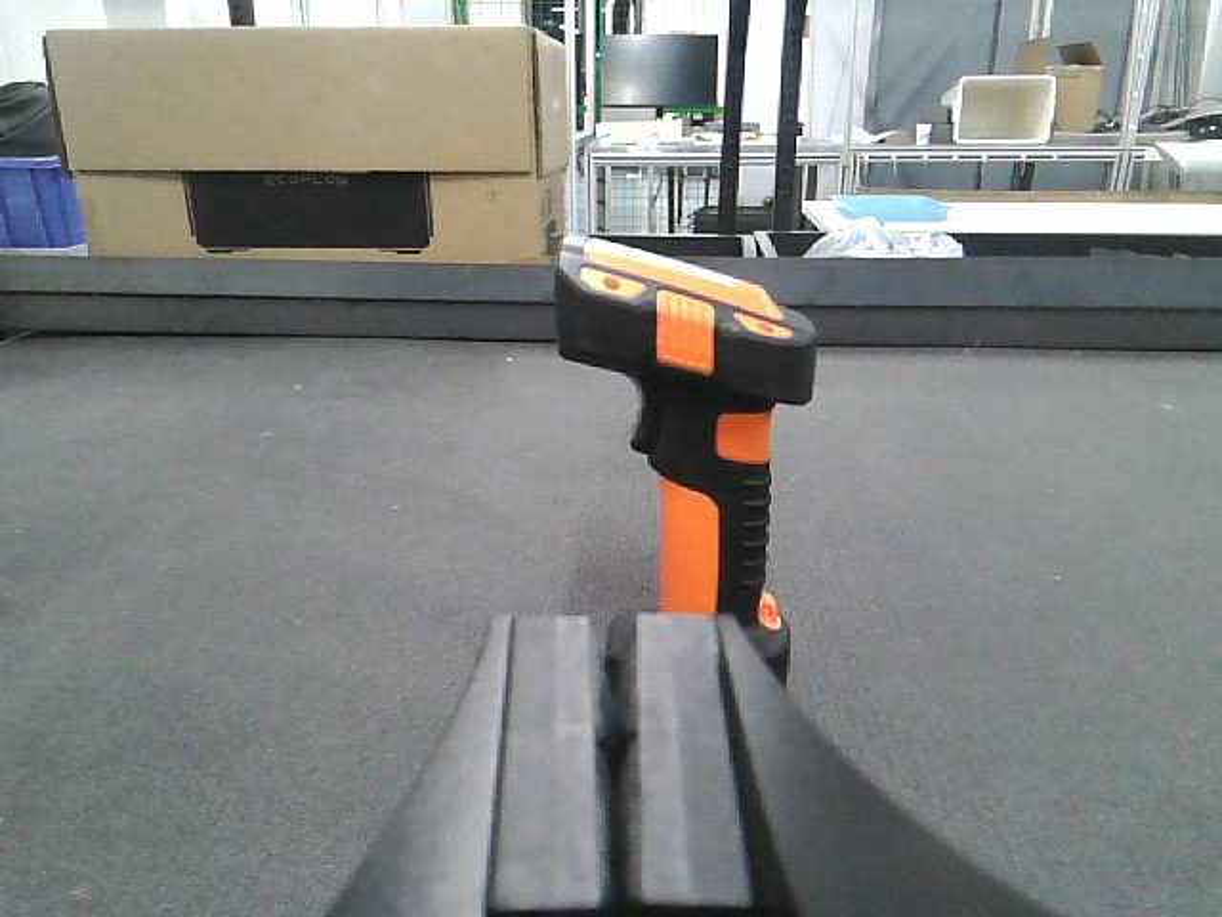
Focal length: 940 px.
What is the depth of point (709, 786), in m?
0.088
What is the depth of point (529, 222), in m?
0.963
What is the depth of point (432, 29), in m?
0.893
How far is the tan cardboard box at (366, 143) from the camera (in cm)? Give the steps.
Real size ≈ 49.7 cm
Opposite edges: (65, 143), (566, 143)
Apparent size = 566 - 65 = 501 px
Distance from the camera = focal length × real size / apparent size = 940 × 49.7 / 501 = 93.2 cm
